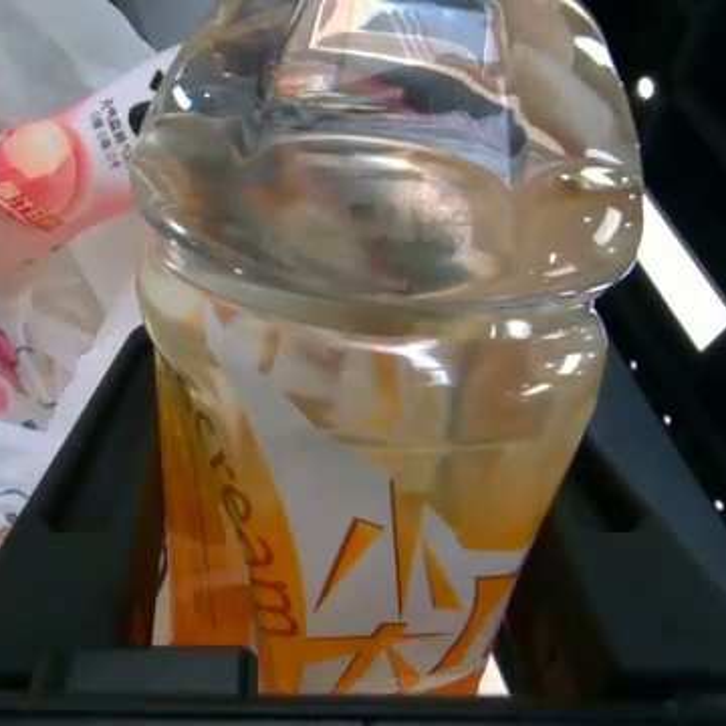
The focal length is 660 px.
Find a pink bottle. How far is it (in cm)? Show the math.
Location: (29, 180)
Endpoints: (40, 120), (92, 225)
Span in pixels = sqrt((92 - 40)^2 + (225 - 120)^2) = 117 px
True span ≈ 5.3 cm
Distance from the camera = focal length * true span / span in pixels = 660 * 5.3 / 117 = 29.9 cm
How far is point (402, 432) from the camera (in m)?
0.076
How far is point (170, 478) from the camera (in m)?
0.093
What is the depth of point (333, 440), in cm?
7.6
